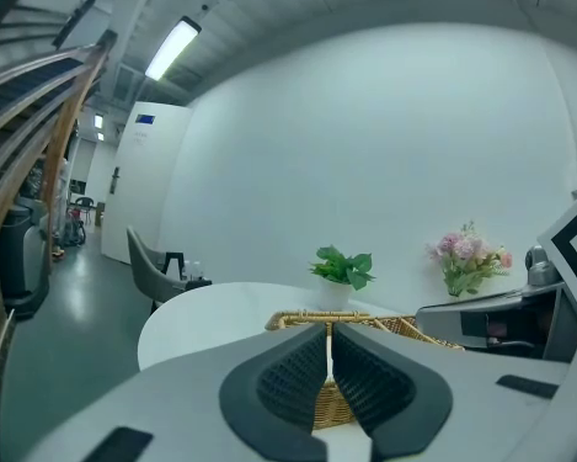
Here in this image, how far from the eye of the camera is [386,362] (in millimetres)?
57

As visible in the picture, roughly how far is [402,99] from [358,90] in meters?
0.237

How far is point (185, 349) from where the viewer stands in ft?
0.865

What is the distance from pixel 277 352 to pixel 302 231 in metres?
0.770

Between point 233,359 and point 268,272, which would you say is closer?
point 233,359

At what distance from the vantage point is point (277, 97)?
111.1 centimetres

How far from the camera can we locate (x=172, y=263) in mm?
1202

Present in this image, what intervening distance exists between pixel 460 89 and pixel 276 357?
1.004 metres

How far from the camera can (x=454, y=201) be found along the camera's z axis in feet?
1.507

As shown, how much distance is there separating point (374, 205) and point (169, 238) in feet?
6.679

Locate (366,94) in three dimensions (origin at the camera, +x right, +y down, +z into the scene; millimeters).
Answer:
(336, -657, 714)

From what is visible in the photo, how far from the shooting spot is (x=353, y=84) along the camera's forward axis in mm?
762

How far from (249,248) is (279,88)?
3.550ft

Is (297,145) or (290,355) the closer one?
(290,355)

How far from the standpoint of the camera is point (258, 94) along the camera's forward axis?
4.151 feet

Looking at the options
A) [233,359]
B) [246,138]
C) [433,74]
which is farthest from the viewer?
[246,138]

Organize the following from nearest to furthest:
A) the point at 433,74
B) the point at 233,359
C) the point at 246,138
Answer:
the point at 233,359, the point at 433,74, the point at 246,138

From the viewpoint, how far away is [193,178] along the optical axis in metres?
1.681

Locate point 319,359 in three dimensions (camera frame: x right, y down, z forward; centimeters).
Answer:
(1.5, 7.2, 9.1)

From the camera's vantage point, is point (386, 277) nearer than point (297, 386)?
No

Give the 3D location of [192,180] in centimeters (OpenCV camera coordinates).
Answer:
(-90.7, -46.6, 169.1)

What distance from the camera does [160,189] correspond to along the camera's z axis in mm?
2145

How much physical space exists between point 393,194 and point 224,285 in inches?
25.45
